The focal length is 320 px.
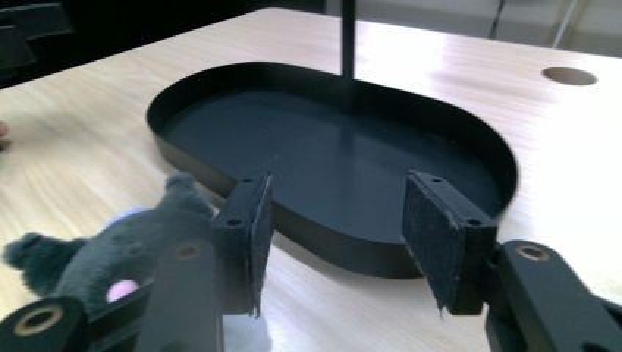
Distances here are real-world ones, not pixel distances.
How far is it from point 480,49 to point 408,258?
1.247 feet

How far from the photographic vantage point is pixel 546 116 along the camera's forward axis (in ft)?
0.931

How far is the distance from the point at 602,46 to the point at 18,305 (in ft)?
5.040

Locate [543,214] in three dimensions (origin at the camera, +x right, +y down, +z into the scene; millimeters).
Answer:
(145, 25, 197)

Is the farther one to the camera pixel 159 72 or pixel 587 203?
pixel 159 72

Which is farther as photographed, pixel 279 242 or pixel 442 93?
pixel 442 93

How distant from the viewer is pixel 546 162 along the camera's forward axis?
9.30 inches

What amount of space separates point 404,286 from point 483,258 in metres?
0.104

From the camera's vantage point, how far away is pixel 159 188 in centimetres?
23.4

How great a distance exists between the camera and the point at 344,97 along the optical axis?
0.929ft

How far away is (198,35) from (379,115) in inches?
15.15

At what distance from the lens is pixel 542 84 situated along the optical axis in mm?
331

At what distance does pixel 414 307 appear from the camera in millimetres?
155

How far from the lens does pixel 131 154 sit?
10.58 inches

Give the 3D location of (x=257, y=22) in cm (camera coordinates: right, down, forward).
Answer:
(-9.5, -27.3, 56.7)

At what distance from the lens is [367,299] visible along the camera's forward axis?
0.524 feet

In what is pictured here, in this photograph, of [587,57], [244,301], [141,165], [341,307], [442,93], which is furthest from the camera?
[587,57]

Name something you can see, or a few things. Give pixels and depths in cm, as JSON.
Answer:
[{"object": "toy", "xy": [110, 248], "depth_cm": 13.2}]
